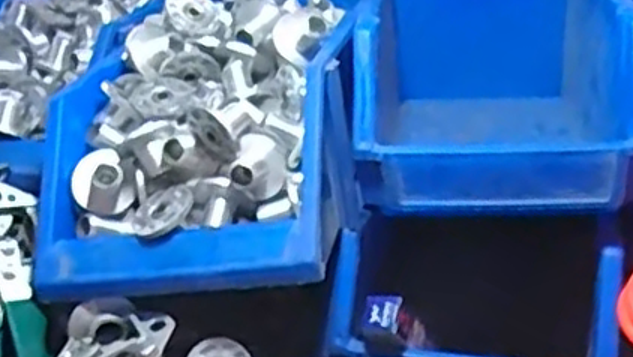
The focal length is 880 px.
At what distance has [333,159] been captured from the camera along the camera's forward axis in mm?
614

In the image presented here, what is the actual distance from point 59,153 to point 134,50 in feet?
0.350

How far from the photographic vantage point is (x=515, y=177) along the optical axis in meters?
0.579

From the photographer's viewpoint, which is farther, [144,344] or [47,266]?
[47,266]

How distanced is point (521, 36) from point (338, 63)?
1.093 feet

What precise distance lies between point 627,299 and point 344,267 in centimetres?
19.7

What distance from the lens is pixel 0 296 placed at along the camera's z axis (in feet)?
1.912

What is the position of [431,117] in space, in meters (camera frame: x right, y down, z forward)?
(0.109, -0.058, 0.831)

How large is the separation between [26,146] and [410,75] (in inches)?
15.38

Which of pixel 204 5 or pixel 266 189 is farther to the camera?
pixel 204 5

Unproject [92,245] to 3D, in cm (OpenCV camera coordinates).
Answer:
(-15.2, 4.5, 59.5)

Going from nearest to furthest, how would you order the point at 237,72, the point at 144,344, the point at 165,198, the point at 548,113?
the point at 144,344 < the point at 165,198 < the point at 237,72 < the point at 548,113

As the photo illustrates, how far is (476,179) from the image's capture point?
0.586 metres

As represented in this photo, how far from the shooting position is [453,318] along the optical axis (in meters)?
1.134

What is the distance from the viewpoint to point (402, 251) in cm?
111.3

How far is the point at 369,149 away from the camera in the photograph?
23.00 inches

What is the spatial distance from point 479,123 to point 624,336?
10.55 inches

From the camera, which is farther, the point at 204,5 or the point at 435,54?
the point at 435,54

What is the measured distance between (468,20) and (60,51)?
39.6cm

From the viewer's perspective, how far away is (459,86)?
905mm

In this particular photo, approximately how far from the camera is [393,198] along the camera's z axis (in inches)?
23.45

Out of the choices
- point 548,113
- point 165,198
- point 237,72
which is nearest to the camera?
point 165,198

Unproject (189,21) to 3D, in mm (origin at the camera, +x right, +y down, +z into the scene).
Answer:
(-99, -122, 683)
